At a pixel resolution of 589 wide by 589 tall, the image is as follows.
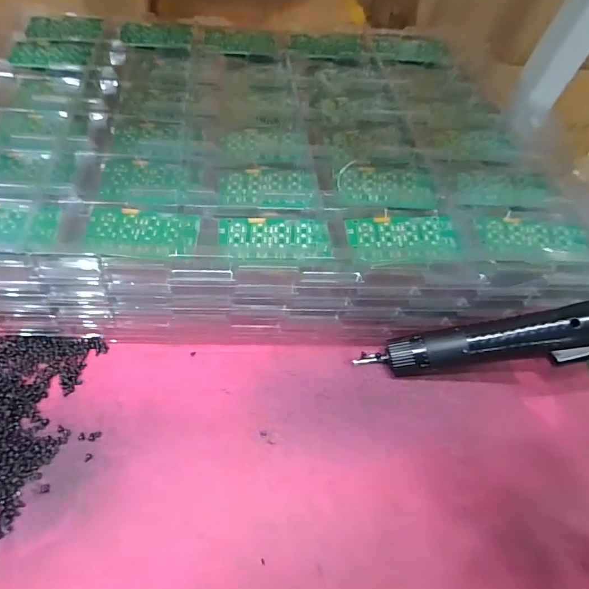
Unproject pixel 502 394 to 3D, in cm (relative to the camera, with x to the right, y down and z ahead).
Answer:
(18.0, 9.0, 39.4)

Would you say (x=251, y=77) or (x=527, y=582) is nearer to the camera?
(x=527, y=582)

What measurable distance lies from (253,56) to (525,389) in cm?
49.0

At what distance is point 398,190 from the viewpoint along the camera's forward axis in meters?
0.415

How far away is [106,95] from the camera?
1.458 feet

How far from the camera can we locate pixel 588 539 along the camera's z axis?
332mm

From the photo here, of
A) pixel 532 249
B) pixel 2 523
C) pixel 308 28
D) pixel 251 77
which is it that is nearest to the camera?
pixel 2 523

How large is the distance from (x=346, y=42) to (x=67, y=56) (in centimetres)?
35.6

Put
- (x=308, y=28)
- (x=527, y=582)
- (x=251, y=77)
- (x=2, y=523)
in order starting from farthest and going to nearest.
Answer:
(x=308, y=28)
(x=251, y=77)
(x=527, y=582)
(x=2, y=523)

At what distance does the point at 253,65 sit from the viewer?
0.522 meters

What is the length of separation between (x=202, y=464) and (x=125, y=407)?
0.082 metres

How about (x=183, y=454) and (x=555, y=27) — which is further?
(x=555, y=27)

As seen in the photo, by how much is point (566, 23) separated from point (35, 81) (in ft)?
1.944

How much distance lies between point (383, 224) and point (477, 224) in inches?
3.48

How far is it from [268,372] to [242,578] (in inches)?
6.14

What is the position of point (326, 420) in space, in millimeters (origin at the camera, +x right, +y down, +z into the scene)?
(23, 107, 351)

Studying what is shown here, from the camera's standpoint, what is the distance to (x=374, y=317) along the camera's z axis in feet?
1.283

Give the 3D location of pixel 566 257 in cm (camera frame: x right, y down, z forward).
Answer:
(22.8, -3.2, 39.1)

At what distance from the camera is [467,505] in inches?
13.13

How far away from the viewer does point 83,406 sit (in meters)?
0.315

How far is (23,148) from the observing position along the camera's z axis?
35.8 centimetres

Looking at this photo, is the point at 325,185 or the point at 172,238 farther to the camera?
the point at 325,185

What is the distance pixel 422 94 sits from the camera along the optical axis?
543mm
